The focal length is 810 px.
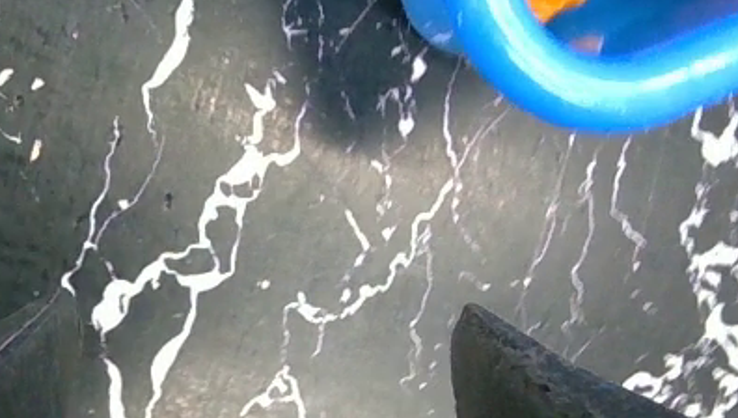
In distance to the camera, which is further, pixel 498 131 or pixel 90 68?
pixel 498 131

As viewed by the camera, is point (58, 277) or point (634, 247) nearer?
point (58, 277)

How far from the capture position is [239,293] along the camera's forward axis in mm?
303

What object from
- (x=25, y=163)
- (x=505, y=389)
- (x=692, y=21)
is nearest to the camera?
(x=505, y=389)

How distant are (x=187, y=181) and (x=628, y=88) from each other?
0.163 meters

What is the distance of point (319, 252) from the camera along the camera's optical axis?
31.0cm

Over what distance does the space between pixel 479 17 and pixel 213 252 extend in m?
0.151

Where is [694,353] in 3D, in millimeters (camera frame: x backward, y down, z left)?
(-353, 61, -134)

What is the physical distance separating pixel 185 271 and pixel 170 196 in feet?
0.094

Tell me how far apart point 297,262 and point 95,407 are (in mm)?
94

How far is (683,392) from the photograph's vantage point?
1.158 ft

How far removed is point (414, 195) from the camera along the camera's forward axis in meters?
0.319

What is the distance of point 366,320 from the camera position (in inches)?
12.45

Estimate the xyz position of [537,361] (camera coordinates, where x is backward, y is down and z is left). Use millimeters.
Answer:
(-114, 21, -23)

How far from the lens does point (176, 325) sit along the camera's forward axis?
0.297 meters

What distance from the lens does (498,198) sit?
0.328 meters

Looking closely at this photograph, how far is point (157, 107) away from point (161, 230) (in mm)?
46

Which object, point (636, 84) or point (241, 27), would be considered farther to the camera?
point (241, 27)

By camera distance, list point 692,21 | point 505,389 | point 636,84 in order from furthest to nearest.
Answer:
1. point 692,21
2. point 636,84
3. point 505,389

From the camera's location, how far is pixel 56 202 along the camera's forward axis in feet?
0.933

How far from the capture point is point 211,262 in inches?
11.80

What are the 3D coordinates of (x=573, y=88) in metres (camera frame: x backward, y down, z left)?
(-0.195, -0.028, -0.047)

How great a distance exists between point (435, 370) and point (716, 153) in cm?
14.8
